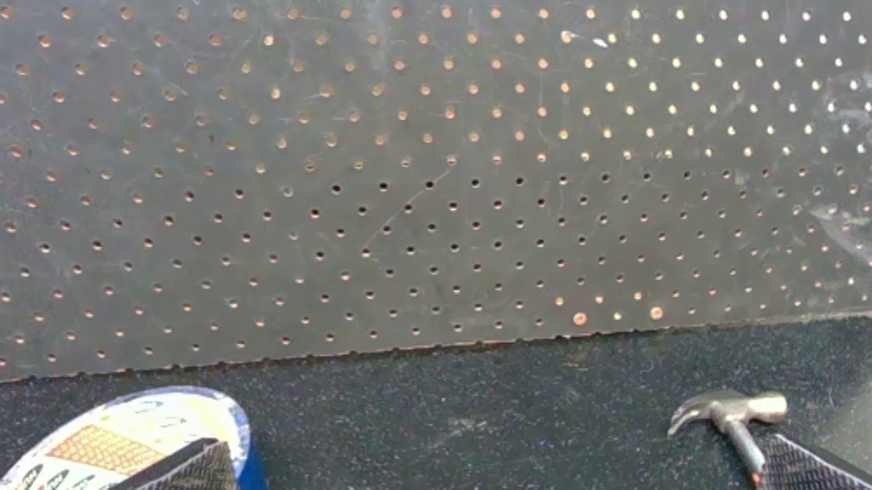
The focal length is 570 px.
For someone facing the camera, would it be right to tell them the tape roll at pixel [129, 431] is on their left compared to the small hammer at pixel [732, 407]?

no

Numbering the items starting from the image's left edge, which gets number 1, the small hammer at pixel [732, 407] or the tape roll at pixel [129, 431]?

the tape roll

